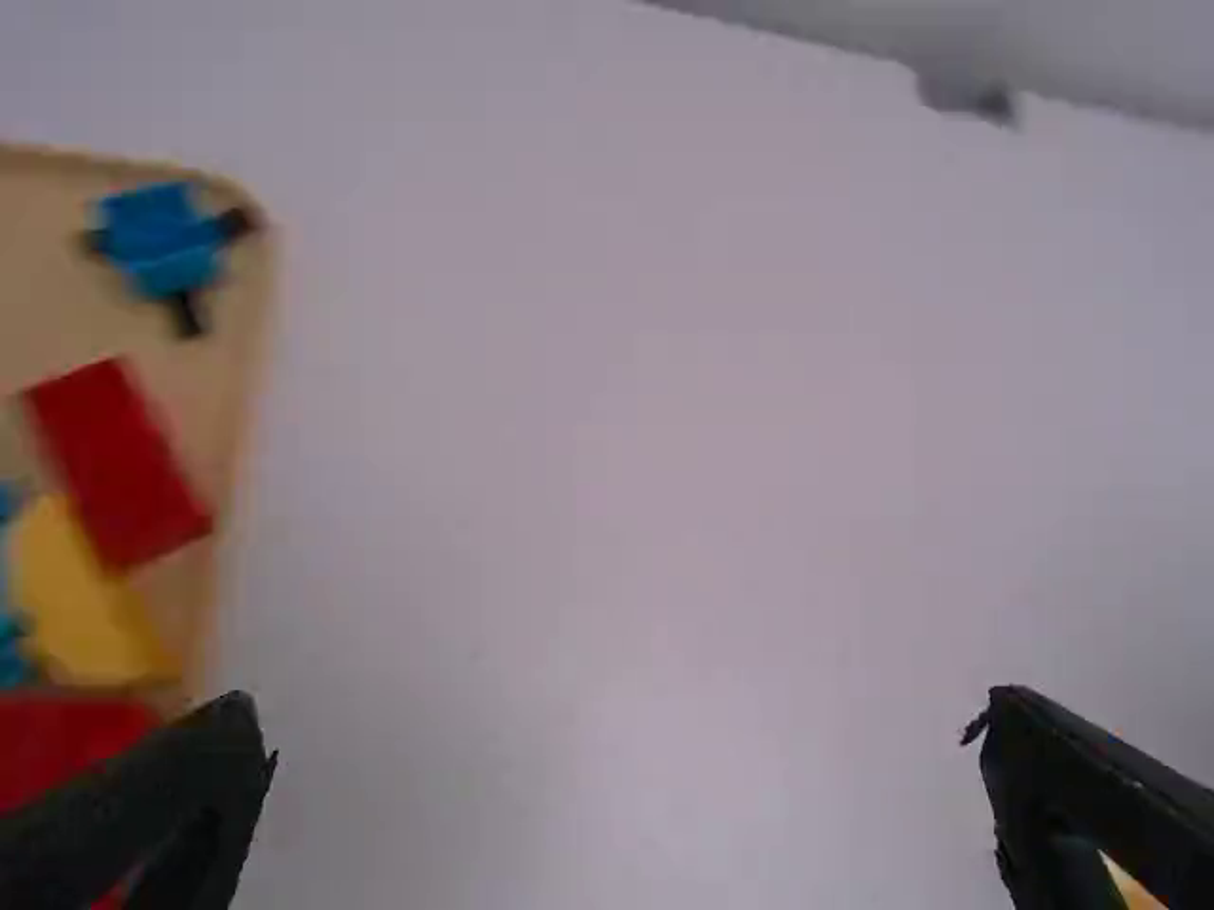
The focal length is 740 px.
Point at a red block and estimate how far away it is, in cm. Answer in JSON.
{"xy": [120, 461], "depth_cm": 24.0}
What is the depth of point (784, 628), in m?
0.299
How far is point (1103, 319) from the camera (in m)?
0.403
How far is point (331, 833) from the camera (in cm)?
24.0
